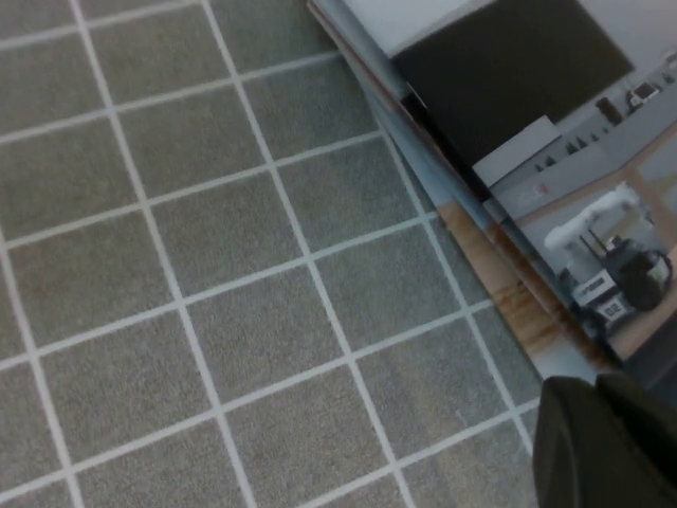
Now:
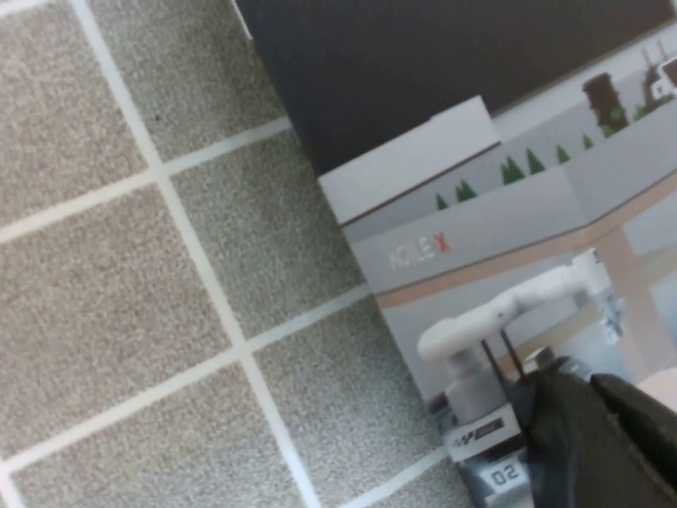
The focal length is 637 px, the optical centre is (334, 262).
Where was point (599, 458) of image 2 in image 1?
on the gripper
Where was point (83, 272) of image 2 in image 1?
[230, 209]
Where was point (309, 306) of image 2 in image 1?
[347, 239]
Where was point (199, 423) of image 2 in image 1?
[283, 293]
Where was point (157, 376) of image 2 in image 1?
[263, 266]
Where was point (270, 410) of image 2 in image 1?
[322, 292]
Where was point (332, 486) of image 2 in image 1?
[355, 338]
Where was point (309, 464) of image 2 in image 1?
[342, 324]
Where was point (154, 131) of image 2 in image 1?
[271, 144]
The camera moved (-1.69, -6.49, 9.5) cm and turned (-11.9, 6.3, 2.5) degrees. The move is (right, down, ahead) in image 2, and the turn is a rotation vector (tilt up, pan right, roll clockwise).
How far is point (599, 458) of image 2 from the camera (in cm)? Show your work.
Match in image 1: it moves with the camera, so can't triangulate
Estimated depth ≈ 8.2 cm
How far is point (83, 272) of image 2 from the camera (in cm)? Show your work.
Match in image 1: (230, 209)
Lens distortion: small
With the camera's turn undone = (230, 209) rotated by (11.9, -6.3, -2.5) degrees = (145, 75)
Disparity in y = 75 - 272 = -197 px
Pixels from centre = 75 - 262 = -187 px
Depth = (focal length · move down - pixels from centre · move ahead) / disparity = (637 · (-6.49) - (-187) · 9.5) / (-197) = (-4134.13 - (-1776.5)) / (-197) = -2357.63 / (-197) = 12.0 cm
